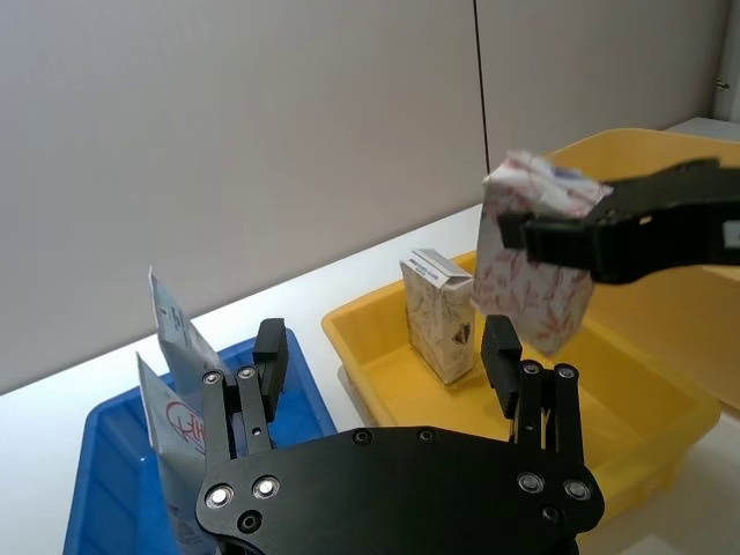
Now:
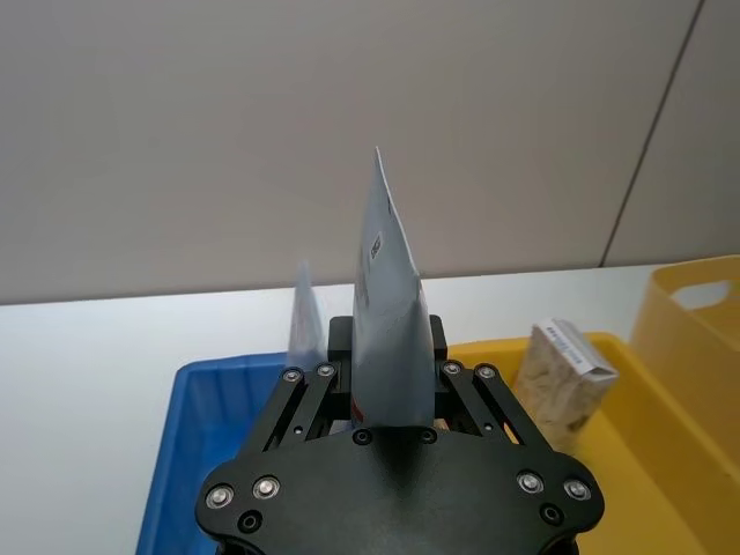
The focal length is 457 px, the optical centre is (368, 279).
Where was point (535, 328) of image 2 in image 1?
[401, 264]
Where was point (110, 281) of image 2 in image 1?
[17, 362]
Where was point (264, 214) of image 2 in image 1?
[145, 250]
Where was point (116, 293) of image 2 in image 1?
[28, 372]
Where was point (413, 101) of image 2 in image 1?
[243, 102]
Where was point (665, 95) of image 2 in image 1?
[477, 28]
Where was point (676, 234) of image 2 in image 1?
[547, 147]
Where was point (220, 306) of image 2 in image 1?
[134, 350]
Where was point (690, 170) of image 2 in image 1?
[531, 87]
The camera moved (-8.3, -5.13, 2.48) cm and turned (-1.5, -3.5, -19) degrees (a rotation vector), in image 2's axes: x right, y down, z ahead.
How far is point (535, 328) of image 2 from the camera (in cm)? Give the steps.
Match in image 1: (401, 264)
Lens distortion: small
Without the rotation = (401, 264) rotated by (1.5, 3.5, 19) degrees = (434, 268)
Parallax in x = 434 - 535 = -101 px
Pixels from centre = 434 - 368 = 66 px
Depth = (focal length * move right - pixels from centre * move ahead) / parallax = (457 * (-8.3) - 66 * 2.48) / (-101) = (-3793.1 - 163.68) / (-101) = -3956.78 / (-101) = 39.2 cm
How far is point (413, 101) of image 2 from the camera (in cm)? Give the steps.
Match in image 1: (243, 102)
Lens distortion: small
Without the rotation = (243, 102) rotated by (1.5, 3.5, 19) degrees = (337, 64)
Parallax in x = 337 - 413 = -76 px
Pixels from centre = 337 - 368 = -31 px
Depth = (focal length * move right - pixels from centre * move ahead) / parallax = (457 * (-8.3) - (-31) * 2.48) / (-76) = (-3793.1 - (-76.88)) / (-76) = -3716.22 / (-76) = 48.9 cm
